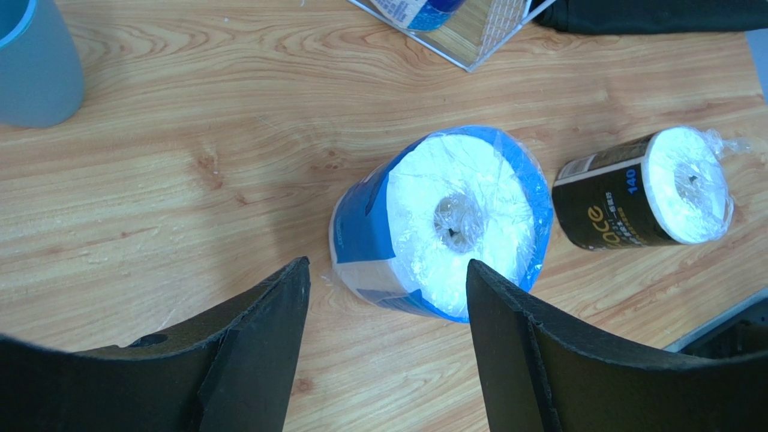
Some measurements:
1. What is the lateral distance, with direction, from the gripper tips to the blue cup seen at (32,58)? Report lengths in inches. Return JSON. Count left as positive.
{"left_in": 6.4}
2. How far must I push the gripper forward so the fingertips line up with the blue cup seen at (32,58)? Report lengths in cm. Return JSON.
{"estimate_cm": 8.6}
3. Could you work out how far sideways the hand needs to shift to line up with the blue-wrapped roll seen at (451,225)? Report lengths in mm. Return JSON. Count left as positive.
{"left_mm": -34}
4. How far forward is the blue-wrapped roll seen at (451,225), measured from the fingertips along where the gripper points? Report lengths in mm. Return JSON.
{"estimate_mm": 53}
